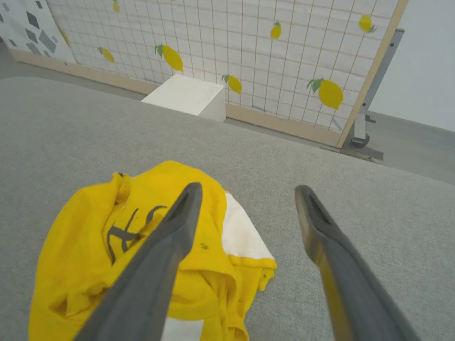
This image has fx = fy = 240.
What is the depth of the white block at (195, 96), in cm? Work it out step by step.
Actual span ≈ 25.1 cm
Endpoints: (157, 87), (224, 104)
Span in pixels = √((224 - 157)² + (104 - 87)²) = 69 px
Depth = focal length · actual span / span in pixels = 240 · 25.1 / 69 = 87.3 cm
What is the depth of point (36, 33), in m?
1.048
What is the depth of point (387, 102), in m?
0.866
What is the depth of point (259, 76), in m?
0.793
